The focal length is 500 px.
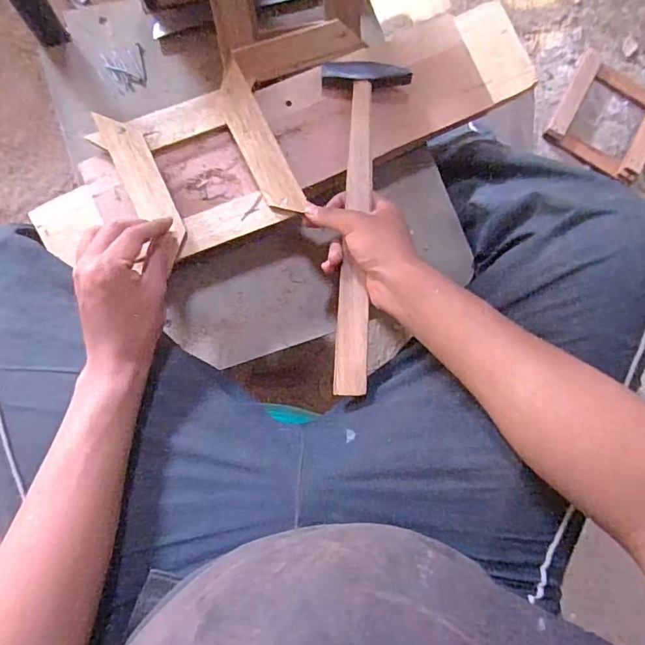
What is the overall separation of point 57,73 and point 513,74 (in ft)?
1.623

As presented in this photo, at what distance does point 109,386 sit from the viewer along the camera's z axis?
0.398 m

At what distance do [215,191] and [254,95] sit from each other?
105mm

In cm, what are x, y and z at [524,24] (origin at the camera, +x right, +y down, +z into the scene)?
(44.1, -64.9, 109.0)

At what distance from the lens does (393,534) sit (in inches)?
13.44

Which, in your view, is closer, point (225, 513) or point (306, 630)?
point (306, 630)

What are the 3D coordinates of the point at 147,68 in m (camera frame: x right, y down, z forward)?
(-0.191, -0.278, 0.548)

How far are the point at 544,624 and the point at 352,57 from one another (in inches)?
20.44

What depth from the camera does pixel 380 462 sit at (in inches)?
16.31

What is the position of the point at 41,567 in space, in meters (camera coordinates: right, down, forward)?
(-0.193, 0.168, 0.344)

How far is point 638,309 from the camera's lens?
40.5 cm

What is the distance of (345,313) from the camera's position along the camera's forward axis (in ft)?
1.533

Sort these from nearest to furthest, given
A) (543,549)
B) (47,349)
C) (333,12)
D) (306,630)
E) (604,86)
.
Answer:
(306,630) → (543,549) → (47,349) → (333,12) → (604,86)

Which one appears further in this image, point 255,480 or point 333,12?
point 333,12

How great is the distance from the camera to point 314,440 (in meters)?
0.438

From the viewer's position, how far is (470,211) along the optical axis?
1.833 ft

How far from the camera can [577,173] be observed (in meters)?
0.510

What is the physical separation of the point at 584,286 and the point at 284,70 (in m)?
0.361

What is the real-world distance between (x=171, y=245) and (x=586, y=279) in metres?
0.365

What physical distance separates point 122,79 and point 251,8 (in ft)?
0.519

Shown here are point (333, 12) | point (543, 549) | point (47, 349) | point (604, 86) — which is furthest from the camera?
point (604, 86)

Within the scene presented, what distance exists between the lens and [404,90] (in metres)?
0.522
